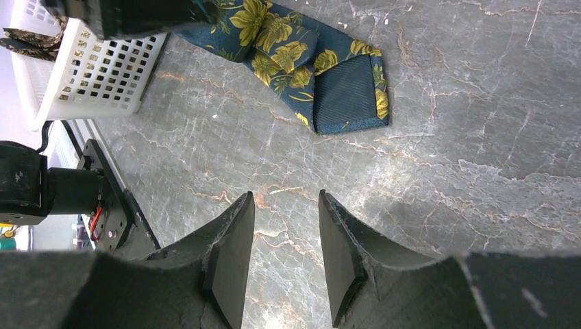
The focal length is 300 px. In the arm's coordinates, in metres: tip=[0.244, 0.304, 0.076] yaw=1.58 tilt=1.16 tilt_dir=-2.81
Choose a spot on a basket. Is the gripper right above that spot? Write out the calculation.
Basket: pixel (88, 86)
Spot straight below the gripper: (344, 203)
Gap right in the picture ≈ -0.267 m
Gap up in the picture ≈ 0.131 m
Picture right, in the arm's axes = (cos(yaw), sin(yaw)) = (cos(1.58), sin(1.58)) = (-0.009, 1.000)
Picture up, in the arm's axes = (-sin(yaw), cos(yaw)) = (-1.000, -0.009)
Move = gap right × picture right + gap up × picture up = -0.267 × (-0.009, 1.000) + 0.131 × (-1.000, -0.009) = (-0.129, -0.268) m
Goal = tip + move = (0.244, 0.304) + (-0.129, -0.268) = (0.115, 0.036) m
Length of the move = √((-0.129)² + (-0.268)²) = 0.297 m
Lined up (within 0.02 m)? 0.297 ≥ 0.02, so no
